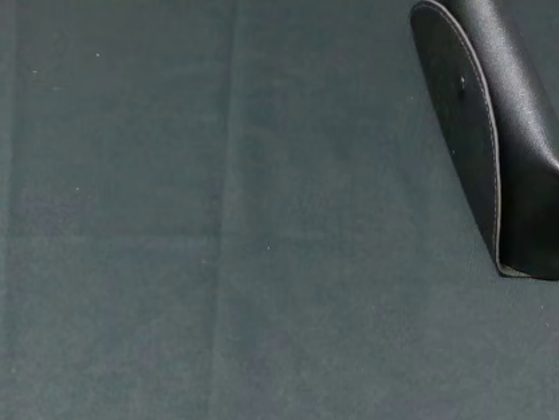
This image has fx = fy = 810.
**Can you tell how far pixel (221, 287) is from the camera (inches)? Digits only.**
15.5

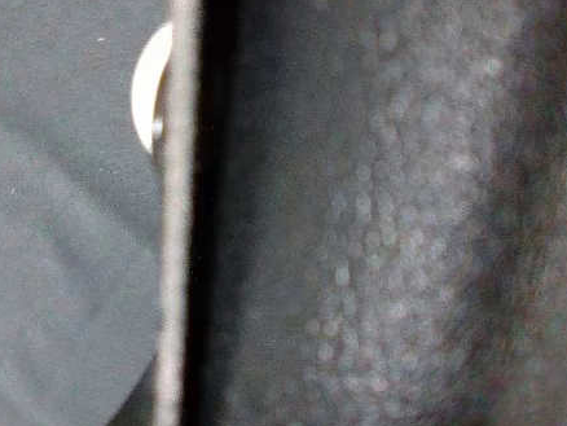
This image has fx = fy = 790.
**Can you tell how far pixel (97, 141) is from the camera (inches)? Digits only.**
13.1

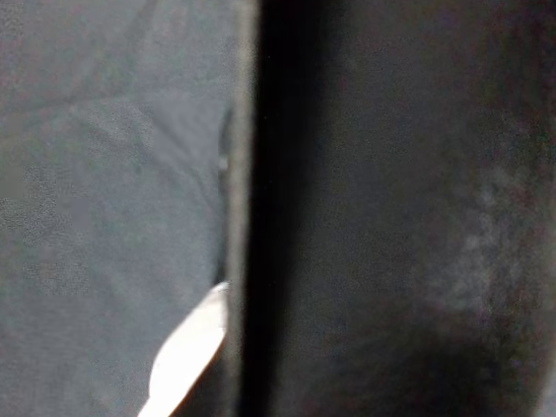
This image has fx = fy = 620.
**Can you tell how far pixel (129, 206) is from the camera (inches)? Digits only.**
13.4

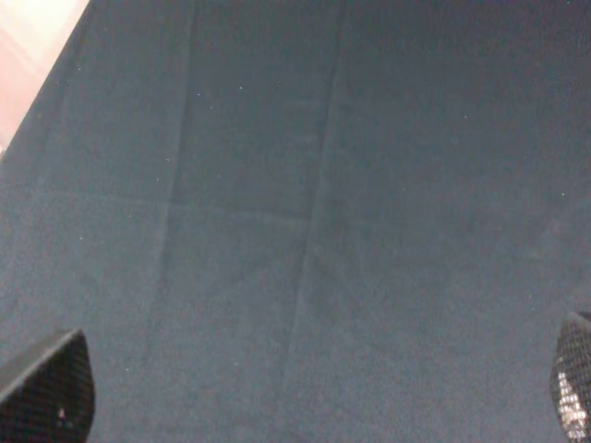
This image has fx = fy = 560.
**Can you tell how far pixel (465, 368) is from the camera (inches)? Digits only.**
14.2

